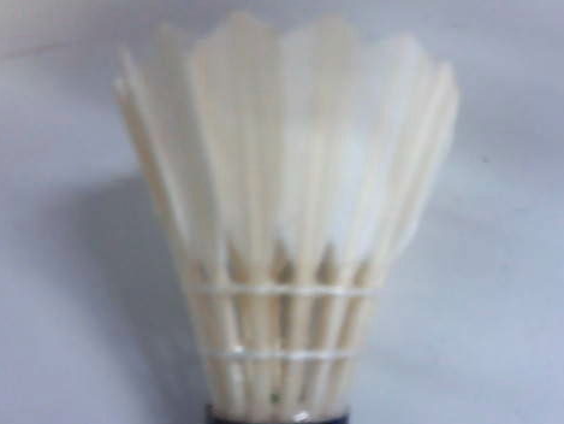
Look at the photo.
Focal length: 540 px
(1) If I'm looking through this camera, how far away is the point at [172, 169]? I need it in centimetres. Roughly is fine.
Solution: about 10 cm
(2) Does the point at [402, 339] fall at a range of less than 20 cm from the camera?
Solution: yes
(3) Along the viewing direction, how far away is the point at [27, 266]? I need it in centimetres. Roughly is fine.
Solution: about 14 cm
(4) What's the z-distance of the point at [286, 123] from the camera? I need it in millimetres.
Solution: about 95 mm
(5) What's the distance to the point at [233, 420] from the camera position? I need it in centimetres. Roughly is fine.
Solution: about 9 cm
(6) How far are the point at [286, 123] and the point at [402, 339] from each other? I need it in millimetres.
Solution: about 56 mm
